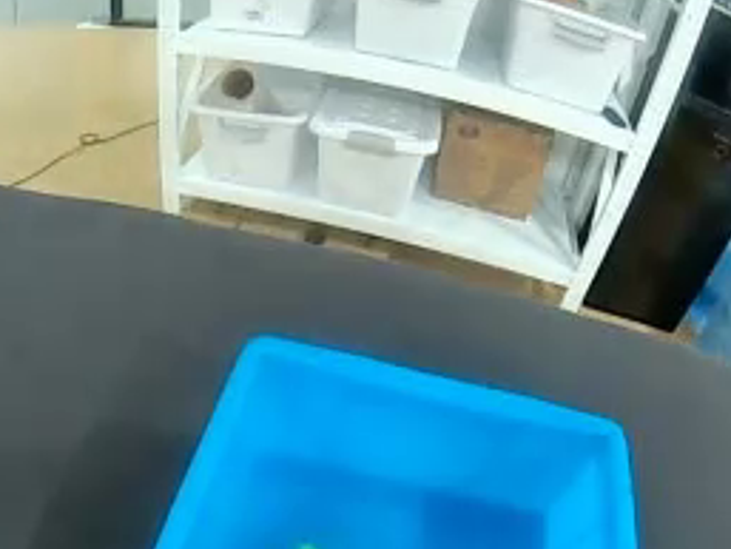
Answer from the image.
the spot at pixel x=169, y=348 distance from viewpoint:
33.4 centimetres
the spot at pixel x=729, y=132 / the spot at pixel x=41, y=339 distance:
141.5 centimetres
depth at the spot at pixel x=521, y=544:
26.2 centimetres
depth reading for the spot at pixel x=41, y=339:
32.4 centimetres
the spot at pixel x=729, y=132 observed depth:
120.2 centimetres
